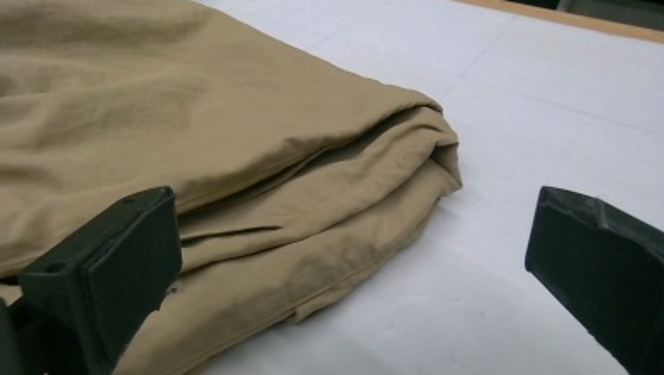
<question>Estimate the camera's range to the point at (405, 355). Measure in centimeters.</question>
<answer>The depth is 13.4 cm.</answer>
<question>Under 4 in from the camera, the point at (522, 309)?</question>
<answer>Nope</answer>
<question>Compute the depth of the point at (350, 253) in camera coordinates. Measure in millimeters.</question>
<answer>Approximately 151 mm.</answer>
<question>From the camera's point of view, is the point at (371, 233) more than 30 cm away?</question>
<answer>Nope</answer>
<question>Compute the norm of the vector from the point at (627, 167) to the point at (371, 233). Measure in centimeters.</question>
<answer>About 16.0 cm, straight-line.</answer>
